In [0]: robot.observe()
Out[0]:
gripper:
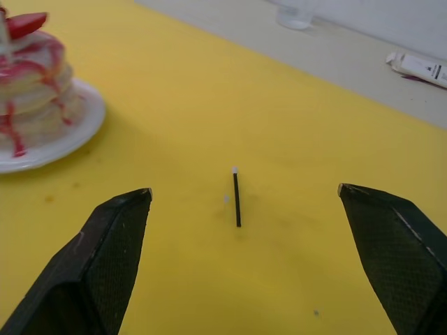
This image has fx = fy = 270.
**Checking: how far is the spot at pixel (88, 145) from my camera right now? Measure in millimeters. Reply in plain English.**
Looks like 219 mm.

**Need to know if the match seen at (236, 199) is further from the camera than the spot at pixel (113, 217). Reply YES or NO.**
YES

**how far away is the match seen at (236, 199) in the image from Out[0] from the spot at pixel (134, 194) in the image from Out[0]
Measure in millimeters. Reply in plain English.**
Looks like 113 mm.

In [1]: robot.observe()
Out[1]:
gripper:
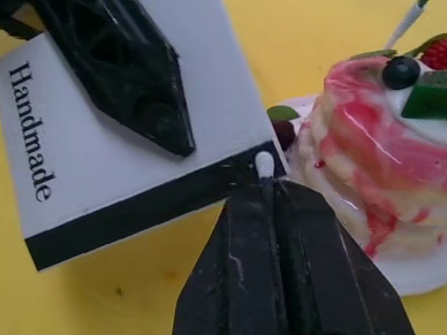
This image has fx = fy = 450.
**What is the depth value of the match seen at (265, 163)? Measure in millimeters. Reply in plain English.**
About 118 mm.

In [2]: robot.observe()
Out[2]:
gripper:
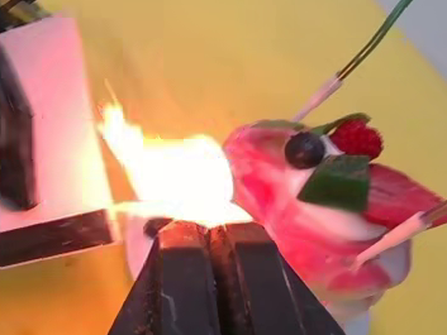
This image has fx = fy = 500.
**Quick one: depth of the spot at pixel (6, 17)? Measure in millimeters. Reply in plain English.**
The camera is 173 mm from the spot at pixel (6, 17).

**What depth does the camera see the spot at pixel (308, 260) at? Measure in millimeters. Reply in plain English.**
Estimated at 200 mm.

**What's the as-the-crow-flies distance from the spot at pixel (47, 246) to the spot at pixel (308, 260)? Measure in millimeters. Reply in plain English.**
~102 mm

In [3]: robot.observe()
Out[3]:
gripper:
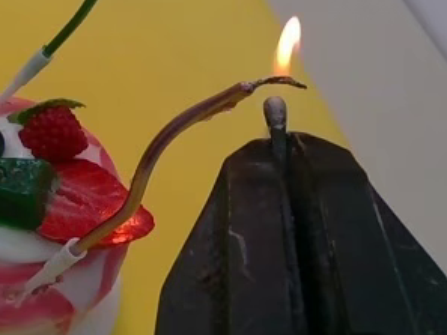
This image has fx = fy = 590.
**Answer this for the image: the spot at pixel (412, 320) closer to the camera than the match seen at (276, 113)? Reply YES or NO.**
YES

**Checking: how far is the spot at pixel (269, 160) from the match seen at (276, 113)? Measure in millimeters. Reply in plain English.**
18 mm

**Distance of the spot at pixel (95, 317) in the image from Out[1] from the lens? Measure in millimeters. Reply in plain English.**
About 189 mm.

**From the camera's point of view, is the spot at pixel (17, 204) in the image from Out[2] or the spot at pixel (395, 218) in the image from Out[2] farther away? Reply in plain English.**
The spot at pixel (395, 218) in the image from Out[2] is farther.

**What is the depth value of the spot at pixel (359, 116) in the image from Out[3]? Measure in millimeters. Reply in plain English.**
About 477 mm from the camera.

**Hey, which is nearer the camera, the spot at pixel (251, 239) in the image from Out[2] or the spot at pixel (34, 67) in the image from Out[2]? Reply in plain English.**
Going with the spot at pixel (251, 239) in the image from Out[2].

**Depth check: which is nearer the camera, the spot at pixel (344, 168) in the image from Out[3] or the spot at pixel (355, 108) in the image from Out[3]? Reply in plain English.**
The spot at pixel (344, 168) in the image from Out[3] is closer.

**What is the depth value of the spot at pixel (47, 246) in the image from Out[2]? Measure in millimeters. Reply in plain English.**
Estimated at 151 mm.

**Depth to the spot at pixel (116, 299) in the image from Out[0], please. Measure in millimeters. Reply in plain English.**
It's 69 mm away.

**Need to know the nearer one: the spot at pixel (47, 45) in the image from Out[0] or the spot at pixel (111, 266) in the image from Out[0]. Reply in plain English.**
The spot at pixel (111, 266) in the image from Out[0] is closer to the camera.

